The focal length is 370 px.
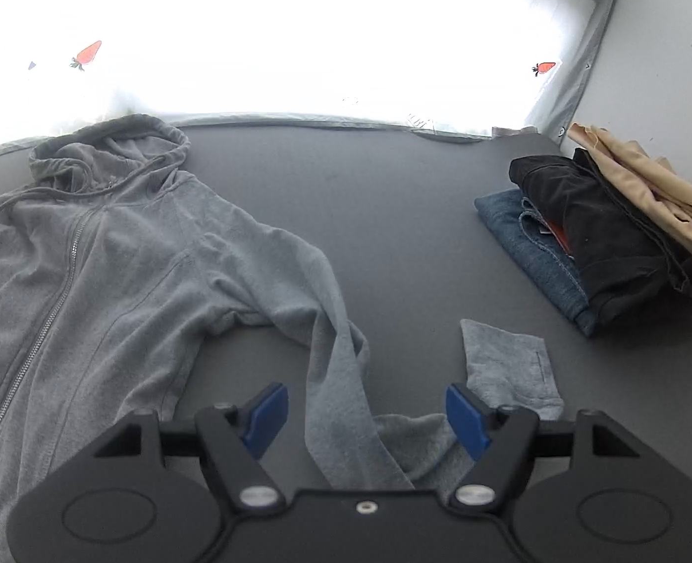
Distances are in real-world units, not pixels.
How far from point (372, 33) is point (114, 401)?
599 millimetres

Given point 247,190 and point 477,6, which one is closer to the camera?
point 247,190

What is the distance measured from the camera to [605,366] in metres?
0.32

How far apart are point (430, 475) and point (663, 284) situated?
1.043 ft

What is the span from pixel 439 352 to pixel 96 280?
30.6cm

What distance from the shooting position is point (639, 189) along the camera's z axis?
307 millimetres

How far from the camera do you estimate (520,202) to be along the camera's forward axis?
1.497 feet

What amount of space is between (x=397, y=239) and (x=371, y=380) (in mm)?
187

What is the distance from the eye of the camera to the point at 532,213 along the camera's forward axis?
423 mm

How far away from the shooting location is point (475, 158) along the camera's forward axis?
65.2cm

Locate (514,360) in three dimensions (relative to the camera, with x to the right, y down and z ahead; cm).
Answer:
(15.4, 7.1, 30.7)

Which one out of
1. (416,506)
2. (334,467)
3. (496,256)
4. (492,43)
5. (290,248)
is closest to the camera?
(416,506)

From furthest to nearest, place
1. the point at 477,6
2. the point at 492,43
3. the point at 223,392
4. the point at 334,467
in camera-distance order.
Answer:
the point at 492,43 → the point at 477,6 → the point at 223,392 → the point at 334,467

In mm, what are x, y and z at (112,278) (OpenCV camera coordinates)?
(-204, -5, 276)

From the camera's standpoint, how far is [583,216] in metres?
0.33

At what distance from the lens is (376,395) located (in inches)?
10.38

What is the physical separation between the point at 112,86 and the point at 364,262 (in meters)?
0.51

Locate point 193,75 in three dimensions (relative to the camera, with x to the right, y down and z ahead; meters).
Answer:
(-0.244, -0.325, 0.482)

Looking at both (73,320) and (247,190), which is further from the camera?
(247,190)

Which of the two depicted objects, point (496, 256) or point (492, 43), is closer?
point (496, 256)

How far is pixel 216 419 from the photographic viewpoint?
83 millimetres

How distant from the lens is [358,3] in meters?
0.45

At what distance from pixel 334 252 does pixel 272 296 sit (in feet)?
0.31
